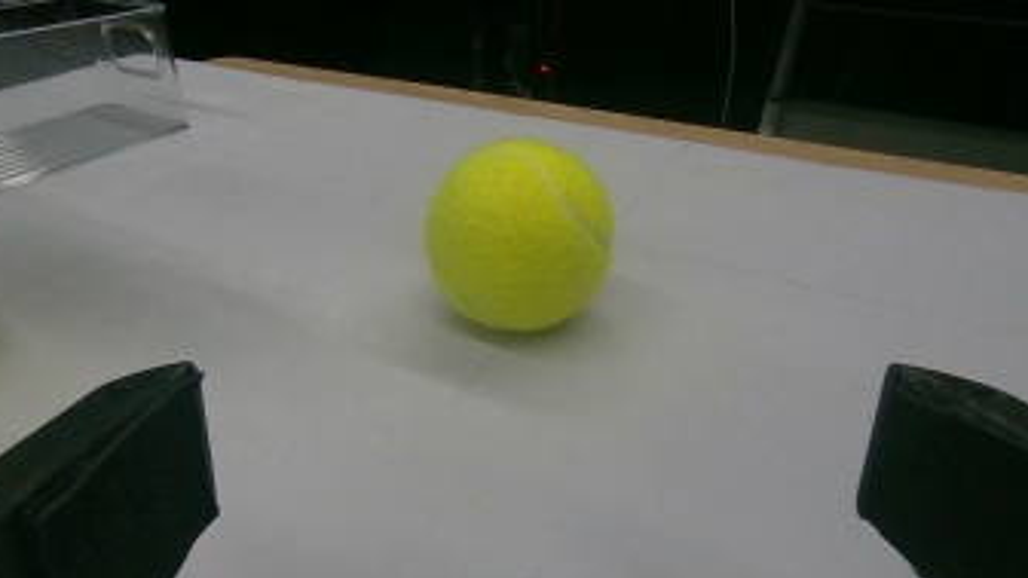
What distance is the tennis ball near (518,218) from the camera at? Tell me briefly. About 20.5 cm from the camera.
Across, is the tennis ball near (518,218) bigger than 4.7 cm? Yes
